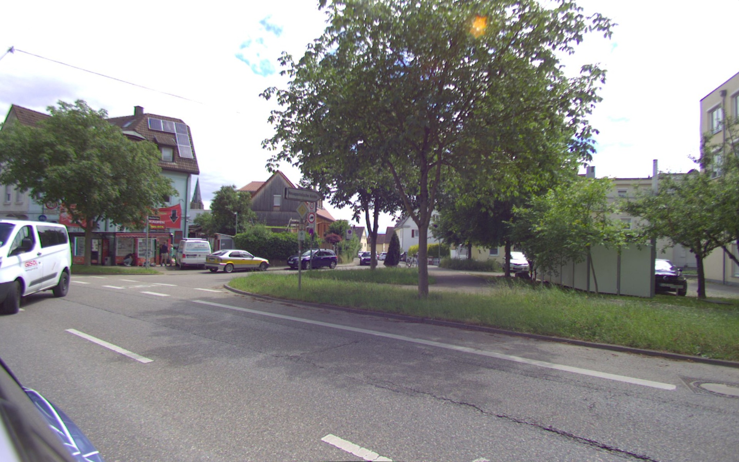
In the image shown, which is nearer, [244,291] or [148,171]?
[244,291]

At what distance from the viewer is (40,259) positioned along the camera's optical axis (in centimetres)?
943

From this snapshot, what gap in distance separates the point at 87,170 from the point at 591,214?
23.0 meters

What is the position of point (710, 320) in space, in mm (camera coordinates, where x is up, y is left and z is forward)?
(-1423, -5576, 6171)

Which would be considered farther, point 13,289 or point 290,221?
point 290,221

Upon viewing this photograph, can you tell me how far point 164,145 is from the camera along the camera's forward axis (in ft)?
102

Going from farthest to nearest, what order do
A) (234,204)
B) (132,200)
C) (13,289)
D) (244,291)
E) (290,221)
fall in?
(290,221) > (234,204) > (132,200) > (244,291) > (13,289)

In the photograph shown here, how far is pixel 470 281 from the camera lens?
61.5 feet

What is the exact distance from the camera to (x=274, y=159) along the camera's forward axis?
12.6 metres

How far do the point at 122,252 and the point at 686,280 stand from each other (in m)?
33.0

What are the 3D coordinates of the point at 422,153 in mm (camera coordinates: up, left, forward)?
(1950, -1526, 10095)

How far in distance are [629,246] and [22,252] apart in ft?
59.4

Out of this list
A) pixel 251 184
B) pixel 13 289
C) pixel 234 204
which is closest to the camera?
pixel 13 289

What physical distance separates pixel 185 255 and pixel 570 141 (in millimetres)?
22849

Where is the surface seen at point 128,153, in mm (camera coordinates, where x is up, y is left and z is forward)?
(4249, 13422, 21920)

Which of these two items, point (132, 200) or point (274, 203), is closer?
point (132, 200)

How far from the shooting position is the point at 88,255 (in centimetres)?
2259

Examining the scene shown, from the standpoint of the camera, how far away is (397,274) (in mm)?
21006

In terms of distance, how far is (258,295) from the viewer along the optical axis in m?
11.7

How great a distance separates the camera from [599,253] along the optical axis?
1458 centimetres

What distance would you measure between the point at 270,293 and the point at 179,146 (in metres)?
26.1

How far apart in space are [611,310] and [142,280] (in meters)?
19.5

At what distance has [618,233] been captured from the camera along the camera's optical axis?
1407 centimetres
